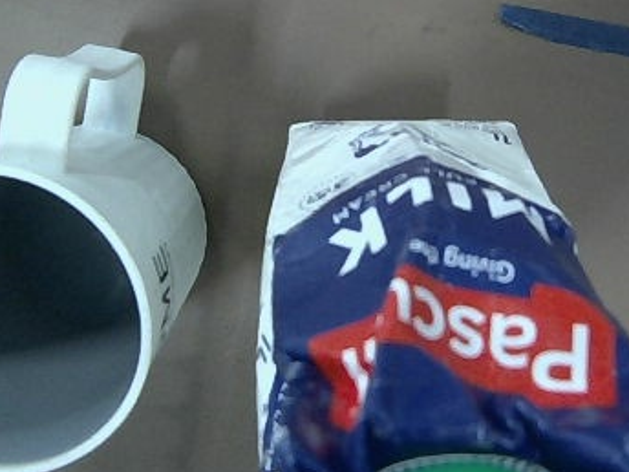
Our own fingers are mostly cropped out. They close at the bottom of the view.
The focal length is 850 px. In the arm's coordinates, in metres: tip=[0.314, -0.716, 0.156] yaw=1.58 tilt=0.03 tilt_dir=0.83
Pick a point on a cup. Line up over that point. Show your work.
Cup: at (11, 286)
Where the gripper would land: (402, 259)
Error right in the picture ≈ -0.138 m
Error up in the picture ≈ -0.001 m
Picture right, in the arm's axes = (cos(yaw), sin(yaw)) = (cos(1.58), sin(1.58)) = (-0.009, 1.000)
Picture up, in the arm's axes = (-sin(yaw), cos(yaw)) = (-1.000, -0.009)
Move = error right · picture right + error up · picture up = -0.138 · (-0.009, 1.000) + (-0.001) · (-1.000, -0.009) = (0.002, -0.138) m
Goal = tip + move = (0.314, -0.716) + (0.002, -0.138) = (0.316, -0.854) m
Distance to move = √(0.002² + (-0.138)²) = 0.138 m
Lined up to begin with (within 0.02 m)? 0.138 ≥ 0.02, so no
